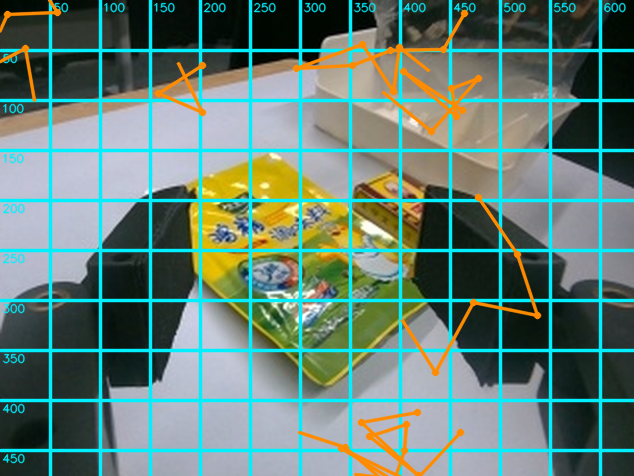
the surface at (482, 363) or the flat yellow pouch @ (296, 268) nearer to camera The surface at (482, 363) is closer.
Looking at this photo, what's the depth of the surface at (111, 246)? The surface at (111, 246) sits about 7.7 cm away.
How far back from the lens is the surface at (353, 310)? I'd say 25.8 cm.
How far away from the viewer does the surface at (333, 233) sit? Close to 32.5 cm.
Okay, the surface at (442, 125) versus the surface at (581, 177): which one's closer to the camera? The surface at (442, 125) is closer to the camera.
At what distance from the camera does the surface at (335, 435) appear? It's roughly 22.3 cm from the lens.
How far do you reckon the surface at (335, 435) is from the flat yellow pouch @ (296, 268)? 10.4 cm
